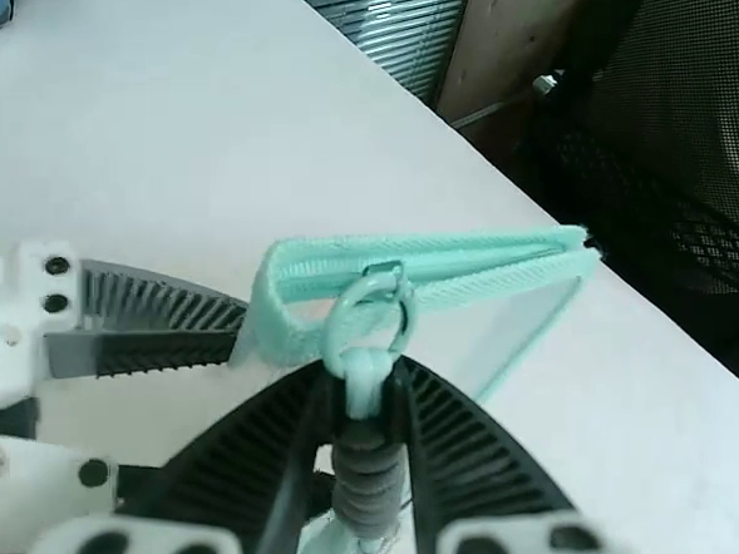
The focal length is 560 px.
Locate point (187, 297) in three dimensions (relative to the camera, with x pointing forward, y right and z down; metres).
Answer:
(0.182, -0.058, 0.007)

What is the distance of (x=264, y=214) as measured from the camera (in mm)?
414

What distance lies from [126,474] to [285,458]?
64mm

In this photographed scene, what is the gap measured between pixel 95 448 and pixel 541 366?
11.55 inches

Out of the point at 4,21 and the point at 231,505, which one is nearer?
the point at 231,505

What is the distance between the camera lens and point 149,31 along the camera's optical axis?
48.6cm

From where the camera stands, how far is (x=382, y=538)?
0.141 meters

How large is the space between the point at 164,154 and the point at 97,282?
0.272m

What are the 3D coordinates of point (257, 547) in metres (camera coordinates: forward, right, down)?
(0.079, -0.015, 0.037)

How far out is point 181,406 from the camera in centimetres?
32.0

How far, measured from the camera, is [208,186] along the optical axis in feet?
1.355

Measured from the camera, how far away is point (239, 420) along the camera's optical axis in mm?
106

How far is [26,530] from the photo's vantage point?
0.123m

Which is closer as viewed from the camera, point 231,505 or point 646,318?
point 231,505

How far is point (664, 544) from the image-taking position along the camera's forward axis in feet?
1.195

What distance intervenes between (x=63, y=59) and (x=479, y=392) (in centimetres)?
39.8

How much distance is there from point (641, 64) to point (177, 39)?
0.554 m

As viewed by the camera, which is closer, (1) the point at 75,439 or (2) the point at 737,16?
(1) the point at 75,439

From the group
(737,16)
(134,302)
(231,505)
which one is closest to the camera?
(231,505)

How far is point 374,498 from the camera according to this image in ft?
0.428

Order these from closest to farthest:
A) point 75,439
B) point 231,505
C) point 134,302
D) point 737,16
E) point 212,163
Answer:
point 231,505
point 134,302
point 75,439
point 212,163
point 737,16

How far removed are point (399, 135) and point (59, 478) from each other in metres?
0.431

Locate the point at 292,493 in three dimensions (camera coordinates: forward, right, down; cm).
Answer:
(9.6, -1.3, 3.7)
